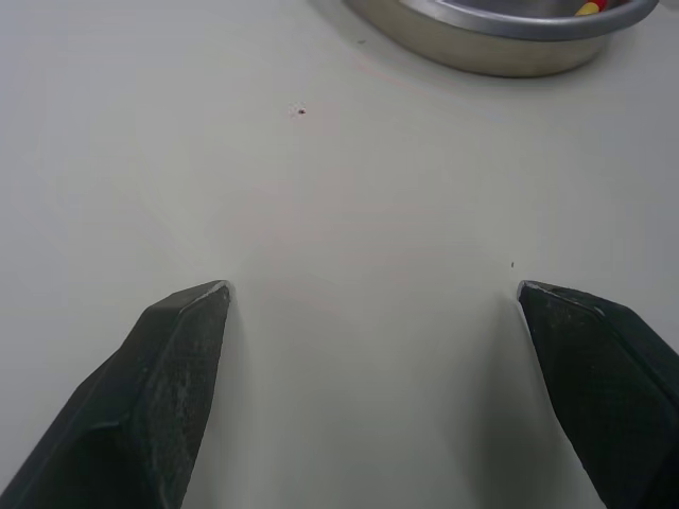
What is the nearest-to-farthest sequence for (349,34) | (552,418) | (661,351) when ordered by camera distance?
1. (661,351)
2. (552,418)
3. (349,34)

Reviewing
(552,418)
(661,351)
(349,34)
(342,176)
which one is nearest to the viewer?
(661,351)

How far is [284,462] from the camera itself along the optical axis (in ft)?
0.282

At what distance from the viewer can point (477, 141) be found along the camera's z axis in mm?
133

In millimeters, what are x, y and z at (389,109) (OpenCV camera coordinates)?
(16, -48, 138)

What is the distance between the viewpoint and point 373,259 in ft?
0.360

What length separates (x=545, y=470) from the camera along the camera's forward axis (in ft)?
0.287

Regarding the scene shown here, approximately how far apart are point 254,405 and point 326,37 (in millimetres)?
131

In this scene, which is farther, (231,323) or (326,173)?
(326,173)

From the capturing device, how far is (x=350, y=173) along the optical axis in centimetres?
12.3

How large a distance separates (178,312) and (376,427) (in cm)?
4.8

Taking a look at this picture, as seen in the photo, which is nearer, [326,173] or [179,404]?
[179,404]

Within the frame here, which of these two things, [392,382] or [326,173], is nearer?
[392,382]

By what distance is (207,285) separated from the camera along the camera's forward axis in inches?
3.89

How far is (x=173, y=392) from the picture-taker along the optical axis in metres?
0.067

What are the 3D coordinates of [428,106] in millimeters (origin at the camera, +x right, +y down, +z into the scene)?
(28, -50, 139)

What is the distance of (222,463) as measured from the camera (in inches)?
3.33

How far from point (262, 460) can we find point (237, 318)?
3.2 cm

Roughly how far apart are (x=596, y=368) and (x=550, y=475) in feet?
0.103

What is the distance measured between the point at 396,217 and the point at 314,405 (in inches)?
2.13

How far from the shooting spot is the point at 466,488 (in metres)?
0.085

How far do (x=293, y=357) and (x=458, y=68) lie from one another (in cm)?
12.2

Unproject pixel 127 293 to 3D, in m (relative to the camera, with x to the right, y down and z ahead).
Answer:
(-0.052, 0.009, 0.101)
